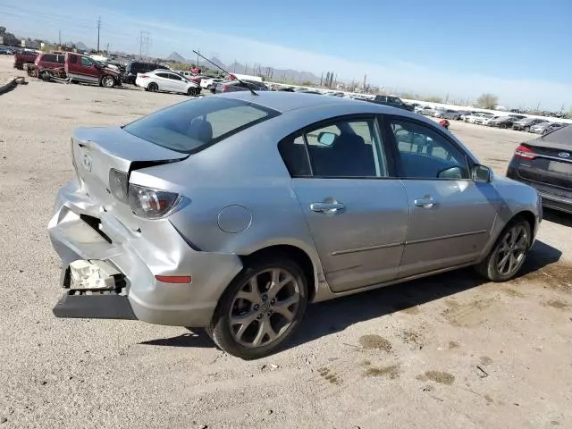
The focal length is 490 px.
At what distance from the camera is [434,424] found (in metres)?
2.76

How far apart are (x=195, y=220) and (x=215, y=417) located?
3.51ft

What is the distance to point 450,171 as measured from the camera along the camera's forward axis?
4.16 meters

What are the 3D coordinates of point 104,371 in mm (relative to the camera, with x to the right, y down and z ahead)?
(-1076, 928, 2881)

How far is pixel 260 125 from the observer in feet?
10.4

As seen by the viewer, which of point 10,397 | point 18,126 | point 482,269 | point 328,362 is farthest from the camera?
point 18,126

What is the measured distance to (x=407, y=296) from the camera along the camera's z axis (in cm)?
443

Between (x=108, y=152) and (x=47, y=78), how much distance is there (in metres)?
32.3

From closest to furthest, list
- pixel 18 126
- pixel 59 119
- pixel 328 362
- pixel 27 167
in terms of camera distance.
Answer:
pixel 328 362 → pixel 27 167 → pixel 18 126 → pixel 59 119

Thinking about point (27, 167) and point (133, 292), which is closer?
point (133, 292)

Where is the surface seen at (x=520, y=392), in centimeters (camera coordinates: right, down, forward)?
(152, 115, 315)

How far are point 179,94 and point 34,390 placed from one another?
3697cm

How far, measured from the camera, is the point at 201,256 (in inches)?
107

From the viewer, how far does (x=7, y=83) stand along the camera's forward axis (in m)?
22.5

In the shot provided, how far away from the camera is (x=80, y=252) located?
312 centimetres

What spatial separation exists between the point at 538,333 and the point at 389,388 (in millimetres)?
1714

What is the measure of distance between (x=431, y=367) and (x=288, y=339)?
99cm

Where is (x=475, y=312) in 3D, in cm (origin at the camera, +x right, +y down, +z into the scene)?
(166, 85, 425)

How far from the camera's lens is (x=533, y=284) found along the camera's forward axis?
5055 mm

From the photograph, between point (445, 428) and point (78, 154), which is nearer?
point (445, 428)

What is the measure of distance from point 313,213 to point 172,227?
3.06 ft

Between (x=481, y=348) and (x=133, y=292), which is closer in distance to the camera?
(x=133, y=292)

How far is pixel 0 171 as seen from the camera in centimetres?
691
